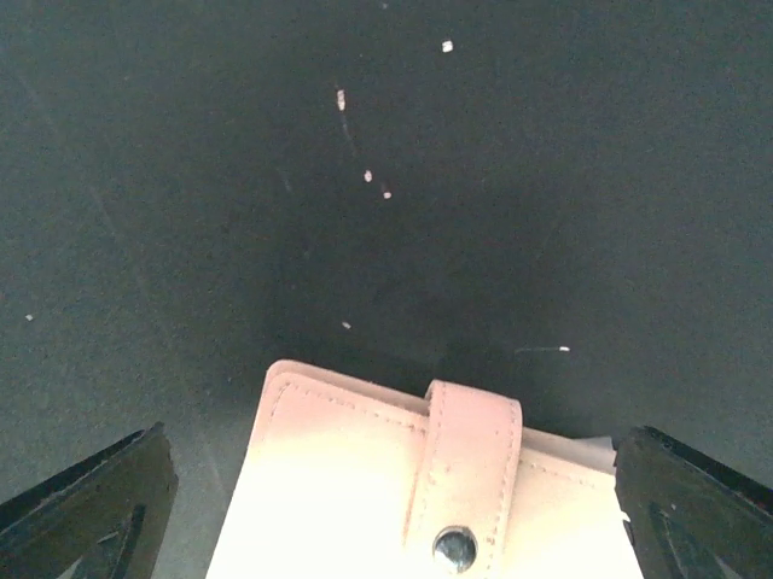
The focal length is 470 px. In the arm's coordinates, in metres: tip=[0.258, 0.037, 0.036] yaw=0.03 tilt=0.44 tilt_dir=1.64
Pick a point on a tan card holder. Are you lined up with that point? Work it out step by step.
Tan card holder: pixel (350, 495)
Where the gripper would land: (396, 431)
Gap right in the picture ≈ -0.011 m
Gap up in the picture ≈ -0.015 m
Picture right, in the arm's axes = (cos(yaw), sin(yaw)) = (cos(0.03), sin(0.03)) = (1.000, 0.030)
Picture up, in the arm's axes = (-sin(yaw), cos(yaw)) = (-0.030, 1.000)
Move = gap right × picture right + gap up × picture up = -0.011 × (1.000, 0.030) + (-0.015) × (-0.030, 1.000) = (-0.011, -0.015) m
Target = tip + move = (0.258, 0.037) + (-0.011, -0.015) = (0.247, 0.022) m
Distance to move = √((-0.011)² + (-0.015)²) = 0.019 m
Lined up (within 0.02 m)? 0.019 < 0.02, so yes
